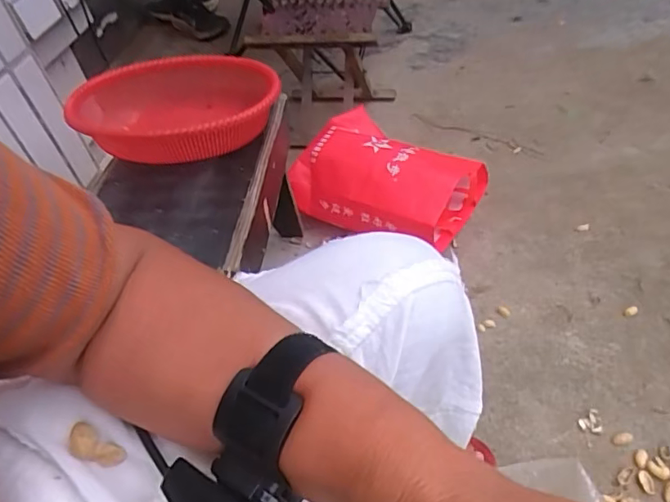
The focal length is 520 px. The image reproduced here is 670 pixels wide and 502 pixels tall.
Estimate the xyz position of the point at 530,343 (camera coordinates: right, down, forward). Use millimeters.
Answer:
(325, 154, 838)

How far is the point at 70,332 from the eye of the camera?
0.821ft

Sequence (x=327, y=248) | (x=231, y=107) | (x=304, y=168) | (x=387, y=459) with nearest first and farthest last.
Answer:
(x=387, y=459) → (x=327, y=248) → (x=231, y=107) → (x=304, y=168)

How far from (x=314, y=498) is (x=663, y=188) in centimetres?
120.2

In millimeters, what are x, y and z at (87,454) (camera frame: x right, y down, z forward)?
(-130, 108, 285)

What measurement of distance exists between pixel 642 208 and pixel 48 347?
45.91 inches

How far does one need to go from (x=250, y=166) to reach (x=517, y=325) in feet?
1.680

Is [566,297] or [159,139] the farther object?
[566,297]

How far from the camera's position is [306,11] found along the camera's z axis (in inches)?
57.10

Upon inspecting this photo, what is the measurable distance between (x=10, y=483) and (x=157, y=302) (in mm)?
124

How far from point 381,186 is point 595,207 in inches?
20.00

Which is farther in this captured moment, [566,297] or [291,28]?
[291,28]

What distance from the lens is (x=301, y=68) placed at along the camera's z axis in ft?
4.662

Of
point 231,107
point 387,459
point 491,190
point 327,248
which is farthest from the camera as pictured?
point 491,190

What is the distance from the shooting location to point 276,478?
0.748 ft

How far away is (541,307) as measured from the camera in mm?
885

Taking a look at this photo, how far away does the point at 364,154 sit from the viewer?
100.5cm

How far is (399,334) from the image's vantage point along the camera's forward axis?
0.293 m

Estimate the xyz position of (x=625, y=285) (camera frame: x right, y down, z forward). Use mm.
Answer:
(533, 64, 913)

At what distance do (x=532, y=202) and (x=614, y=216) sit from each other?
0.177 m

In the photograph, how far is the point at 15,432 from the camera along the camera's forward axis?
0.288 m

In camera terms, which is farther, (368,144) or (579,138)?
(579,138)

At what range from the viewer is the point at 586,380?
2.575 ft
